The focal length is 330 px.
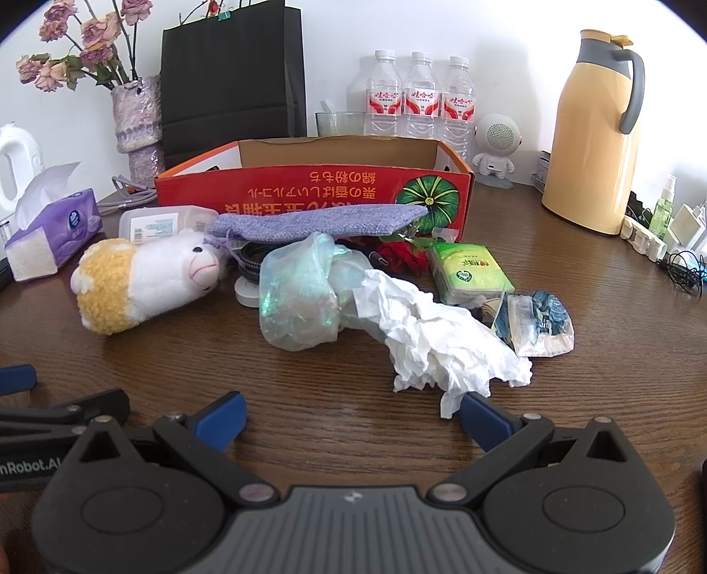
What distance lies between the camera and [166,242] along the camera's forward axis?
0.199 m

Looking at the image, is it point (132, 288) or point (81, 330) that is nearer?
point (132, 288)

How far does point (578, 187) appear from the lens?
1.166 feet

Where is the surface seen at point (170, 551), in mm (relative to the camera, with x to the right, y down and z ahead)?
(-29, 37, 36)

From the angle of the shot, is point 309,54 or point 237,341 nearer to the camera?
point 237,341

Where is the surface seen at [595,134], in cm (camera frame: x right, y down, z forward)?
(32.1, -24.6, 29.8)

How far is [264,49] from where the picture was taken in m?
0.367

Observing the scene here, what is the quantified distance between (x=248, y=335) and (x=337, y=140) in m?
0.376

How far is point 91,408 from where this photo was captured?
0.115 meters

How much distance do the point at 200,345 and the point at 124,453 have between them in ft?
0.458

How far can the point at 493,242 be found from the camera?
314 mm

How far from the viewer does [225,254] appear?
214 mm

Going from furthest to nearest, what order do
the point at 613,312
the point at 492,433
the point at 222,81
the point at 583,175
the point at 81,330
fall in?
the point at 222,81 → the point at 583,175 → the point at 613,312 → the point at 81,330 → the point at 492,433

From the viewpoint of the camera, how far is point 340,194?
0.286 metres

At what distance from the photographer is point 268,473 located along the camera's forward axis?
0.425 feet

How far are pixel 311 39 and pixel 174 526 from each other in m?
0.668

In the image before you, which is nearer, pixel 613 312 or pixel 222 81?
pixel 613 312

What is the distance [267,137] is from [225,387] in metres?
0.447

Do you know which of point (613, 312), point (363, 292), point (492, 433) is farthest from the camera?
point (613, 312)

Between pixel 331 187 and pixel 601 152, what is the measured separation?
368mm

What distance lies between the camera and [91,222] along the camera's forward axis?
34.3cm

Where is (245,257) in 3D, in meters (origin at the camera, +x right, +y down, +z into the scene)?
(-0.074, -0.041, 0.211)

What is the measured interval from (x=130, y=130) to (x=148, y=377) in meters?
0.571
